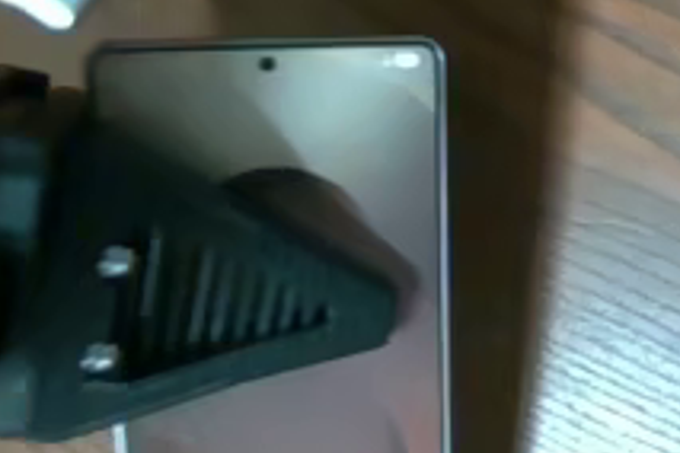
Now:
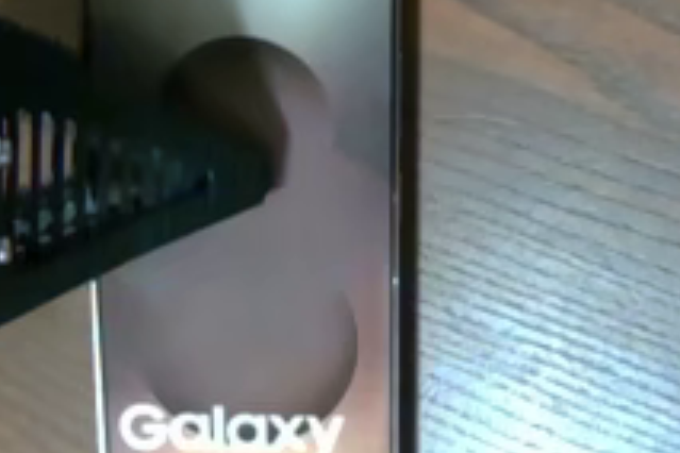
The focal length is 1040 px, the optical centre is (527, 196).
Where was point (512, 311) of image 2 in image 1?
[633, 412]
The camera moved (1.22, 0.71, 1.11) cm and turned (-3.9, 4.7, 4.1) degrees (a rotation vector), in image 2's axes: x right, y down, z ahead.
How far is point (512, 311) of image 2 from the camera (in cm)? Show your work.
Match in image 1: (633, 412)
Lens distortion: small
With the camera's turn undone = (633, 412) rotated by (3.9, -4.7, -4.1) degrees = (559, 333)
Disparity in x = 559 − 512 = 47 px
Pixels from centre = 559 − 527 = 32 px
Depth = (focal length × move right − pixels from centre × move ahead) ÷ disparity = (1040 × 1.22 − 32 × 1.11) ÷ 47 = (1268.8 − 35.52) ÷ 47 = 1233.28 ÷ 47 = 26.2 cm
